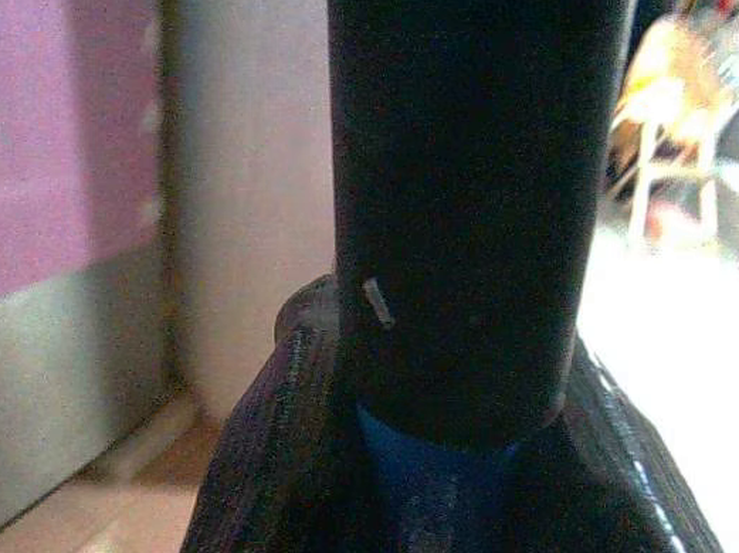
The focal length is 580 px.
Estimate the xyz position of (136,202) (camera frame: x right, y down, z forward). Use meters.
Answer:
(-0.325, -0.104, 0.813)

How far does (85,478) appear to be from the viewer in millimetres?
1015

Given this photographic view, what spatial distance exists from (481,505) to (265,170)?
0.84 metres

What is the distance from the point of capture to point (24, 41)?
0.60m

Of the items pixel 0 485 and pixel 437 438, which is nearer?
pixel 437 438

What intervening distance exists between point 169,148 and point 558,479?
88.1 cm

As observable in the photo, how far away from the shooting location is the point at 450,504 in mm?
64

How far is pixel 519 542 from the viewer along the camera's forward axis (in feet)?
0.22

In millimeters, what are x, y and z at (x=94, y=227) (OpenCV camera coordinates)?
(-361, -64, 766)

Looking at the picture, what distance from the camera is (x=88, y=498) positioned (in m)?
0.99

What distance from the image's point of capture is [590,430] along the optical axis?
61mm

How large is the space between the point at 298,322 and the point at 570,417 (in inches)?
1.35

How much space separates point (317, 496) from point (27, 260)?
757 mm

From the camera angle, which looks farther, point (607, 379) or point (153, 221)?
point (153, 221)

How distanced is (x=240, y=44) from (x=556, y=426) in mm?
863

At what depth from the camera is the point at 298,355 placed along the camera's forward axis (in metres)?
0.07

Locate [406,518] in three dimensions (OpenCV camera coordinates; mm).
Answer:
(4, 27, 66)

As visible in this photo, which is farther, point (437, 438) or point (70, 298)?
point (70, 298)

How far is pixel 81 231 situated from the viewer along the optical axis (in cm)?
75.1

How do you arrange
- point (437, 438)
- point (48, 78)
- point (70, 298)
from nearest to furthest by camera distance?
point (437, 438)
point (48, 78)
point (70, 298)

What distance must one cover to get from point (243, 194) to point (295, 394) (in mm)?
883

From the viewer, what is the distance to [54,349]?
0.80 m

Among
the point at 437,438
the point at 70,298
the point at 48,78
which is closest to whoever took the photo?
the point at 437,438
